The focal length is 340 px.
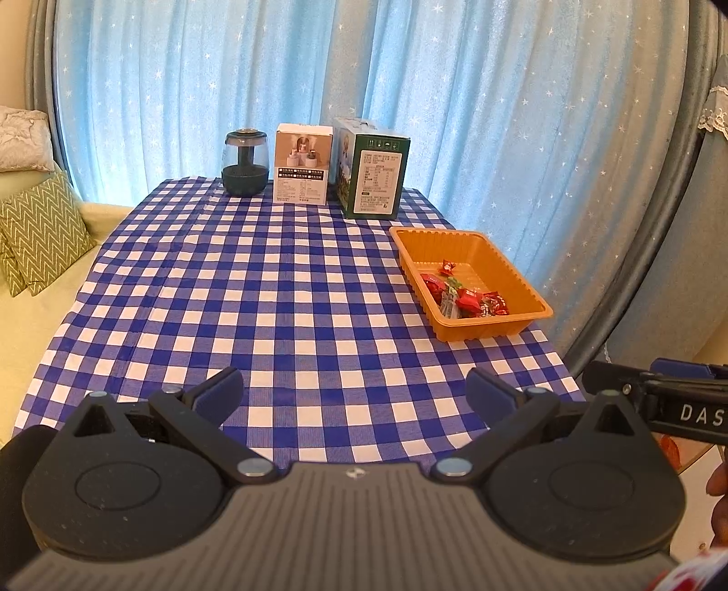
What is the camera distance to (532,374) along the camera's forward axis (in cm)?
45.2

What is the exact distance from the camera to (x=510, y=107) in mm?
870

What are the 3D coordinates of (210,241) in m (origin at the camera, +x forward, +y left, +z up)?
(0.626, 0.283, 0.092)

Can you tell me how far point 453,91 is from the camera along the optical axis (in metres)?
0.913

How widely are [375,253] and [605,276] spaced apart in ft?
3.370

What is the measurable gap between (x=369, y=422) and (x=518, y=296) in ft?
1.155

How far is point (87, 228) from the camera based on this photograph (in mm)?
1086

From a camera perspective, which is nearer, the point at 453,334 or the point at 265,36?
the point at 453,334

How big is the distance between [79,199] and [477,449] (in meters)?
1.695

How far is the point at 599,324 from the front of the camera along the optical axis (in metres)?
1.180

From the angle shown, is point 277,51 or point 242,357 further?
point 277,51

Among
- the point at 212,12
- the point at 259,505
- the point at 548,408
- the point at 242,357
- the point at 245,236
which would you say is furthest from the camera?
the point at 212,12

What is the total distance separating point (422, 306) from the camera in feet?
1.798

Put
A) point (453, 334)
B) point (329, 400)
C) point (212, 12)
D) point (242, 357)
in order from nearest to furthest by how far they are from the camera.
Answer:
point (329, 400) < point (242, 357) < point (453, 334) < point (212, 12)

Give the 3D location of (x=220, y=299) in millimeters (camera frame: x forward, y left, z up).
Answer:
(502, 208, -18)

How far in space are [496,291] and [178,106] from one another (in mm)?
1151

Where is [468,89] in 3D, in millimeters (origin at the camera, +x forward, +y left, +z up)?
(895, -359, 624)

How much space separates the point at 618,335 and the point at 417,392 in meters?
1.201

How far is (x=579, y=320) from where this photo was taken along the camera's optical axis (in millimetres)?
1215

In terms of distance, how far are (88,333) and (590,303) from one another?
1.565 m

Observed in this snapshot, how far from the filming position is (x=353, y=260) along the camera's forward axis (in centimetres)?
64.0

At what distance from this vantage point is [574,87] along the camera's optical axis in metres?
0.780

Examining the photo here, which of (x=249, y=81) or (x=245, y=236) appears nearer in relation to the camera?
(x=245, y=236)
